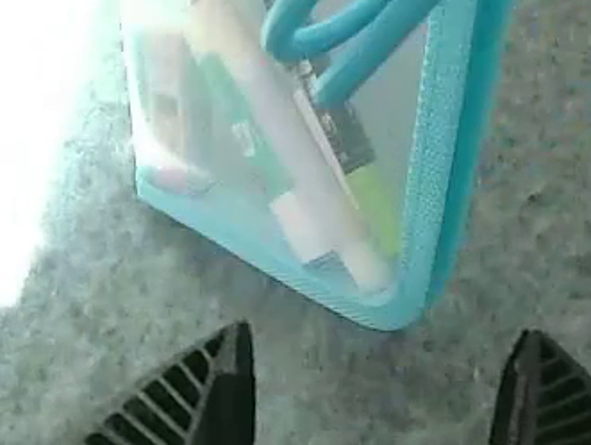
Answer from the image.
> Going by depth from the camera, is the point at (0, 193) the nearer one relative to the point at (452, 68)?
a. No
b. Yes
a
> Going by depth from the camera, is the point at (325, 231) the nearer one relative to the point at (532, 104)?
a. Yes
b. No
a
> Going by depth from the camera, is the white marker seen at (306, 211) the nearer one relative to the point at (68, 243)?
a. No
b. Yes
b
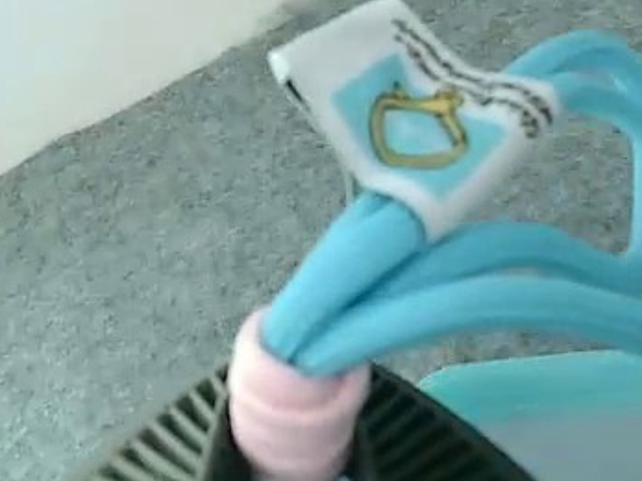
> Going by depth from the camera, is the white tag seen at (406, 113) the nearer one relative to the point at (167, 135)?
a. No
b. Yes
b
> Going by depth from the camera, is the pink sleeve seen at (289, 407) the nearer one relative to the point at (271, 200)?
a. No
b. Yes
b
> Going by depth from the camera, is the point at (89, 6) the nearer one relative to the point at (341, 119)?
a. Yes
b. No
b
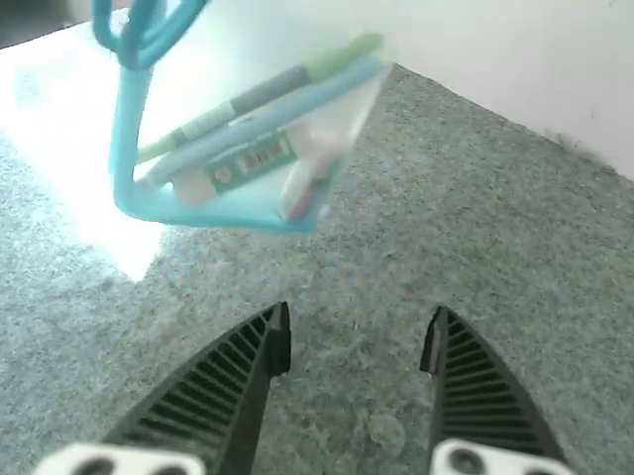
> Going by depth from the camera, is the point at (52, 339) the nearer one relative to the point at (600, 48)?
a. Yes
b. No
a
> Going by depth from the camera, is the point at (246, 307) the nearer one relative to the point at (263, 64)?
a. Yes
b. No
a
